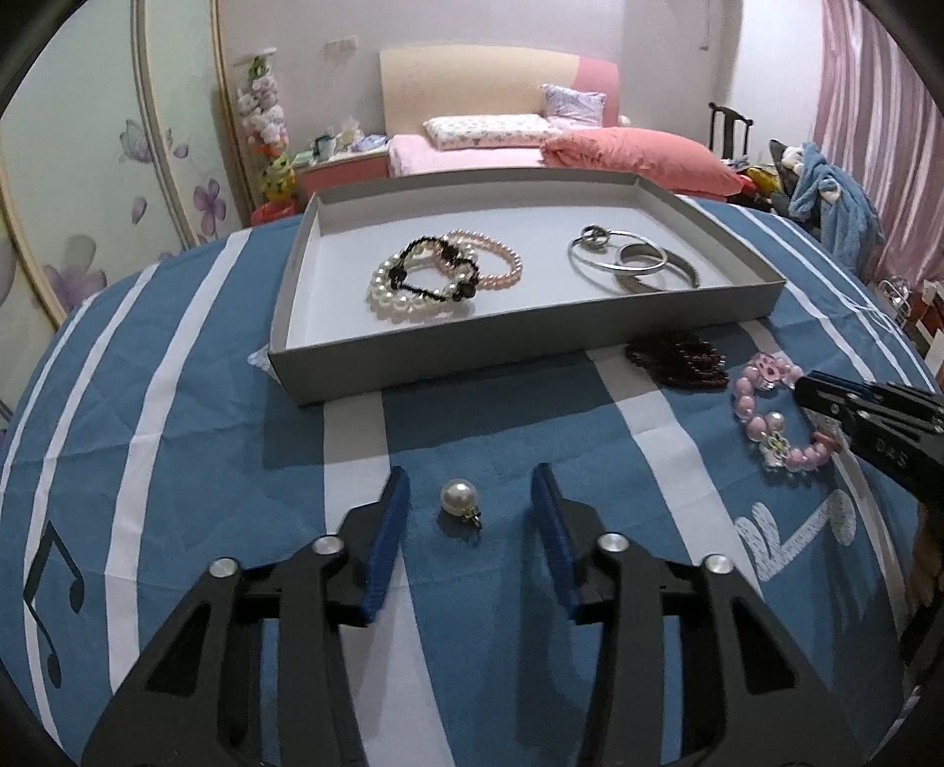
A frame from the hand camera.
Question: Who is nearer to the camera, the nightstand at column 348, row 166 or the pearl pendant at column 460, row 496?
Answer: pearl pendant

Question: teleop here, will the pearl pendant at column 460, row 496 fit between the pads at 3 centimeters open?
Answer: Yep.

